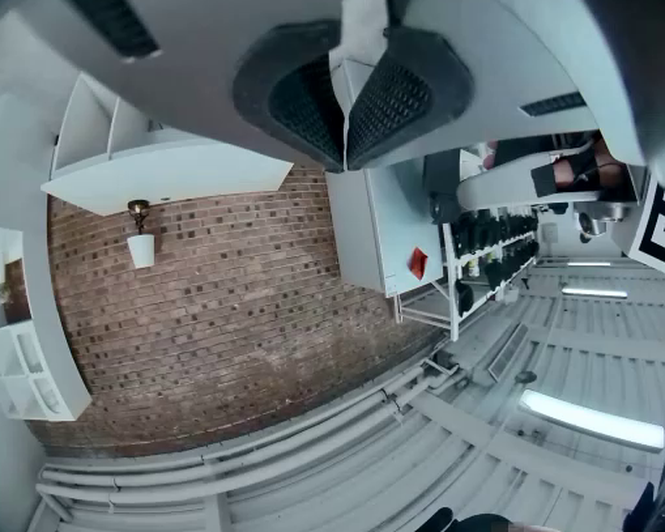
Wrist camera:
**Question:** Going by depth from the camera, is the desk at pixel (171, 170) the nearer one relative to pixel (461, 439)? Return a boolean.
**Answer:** True

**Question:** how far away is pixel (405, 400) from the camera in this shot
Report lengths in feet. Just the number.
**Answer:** 4.3

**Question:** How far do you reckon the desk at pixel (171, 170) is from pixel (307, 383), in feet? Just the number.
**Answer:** 5.4

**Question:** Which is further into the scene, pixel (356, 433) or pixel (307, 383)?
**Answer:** pixel (307, 383)

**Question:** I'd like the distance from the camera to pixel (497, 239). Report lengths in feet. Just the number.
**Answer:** 4.4

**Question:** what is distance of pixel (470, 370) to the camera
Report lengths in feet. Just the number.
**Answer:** 5.1

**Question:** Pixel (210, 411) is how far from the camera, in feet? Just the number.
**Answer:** 3.7

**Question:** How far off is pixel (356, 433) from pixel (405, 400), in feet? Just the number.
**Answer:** 1.5

